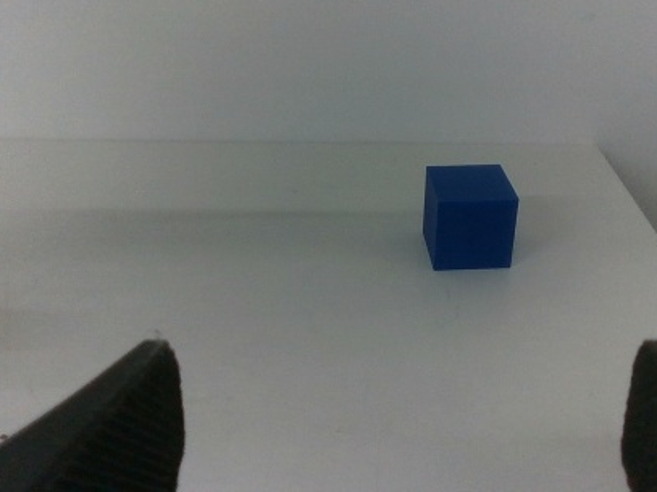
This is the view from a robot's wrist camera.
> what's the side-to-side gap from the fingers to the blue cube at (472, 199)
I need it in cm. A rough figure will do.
6 centimeters right.
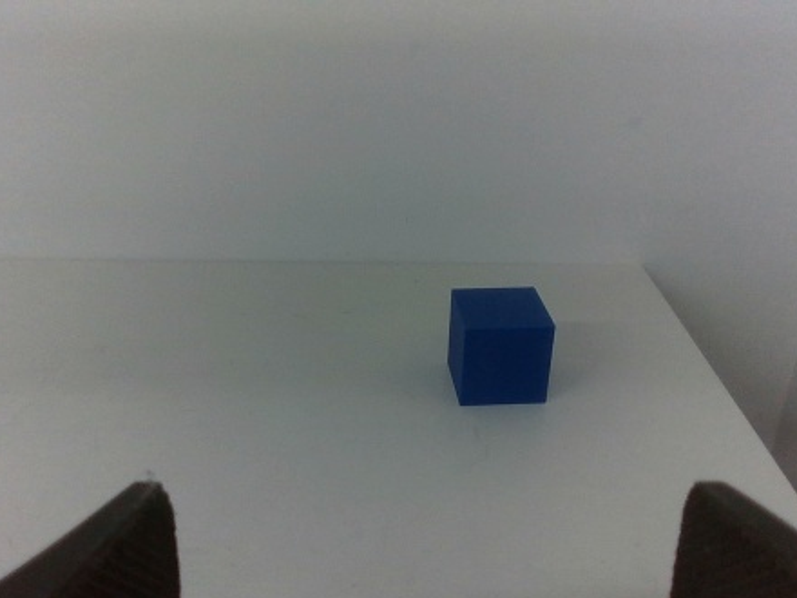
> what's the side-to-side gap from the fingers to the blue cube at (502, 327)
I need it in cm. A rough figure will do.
6 centimeters right.
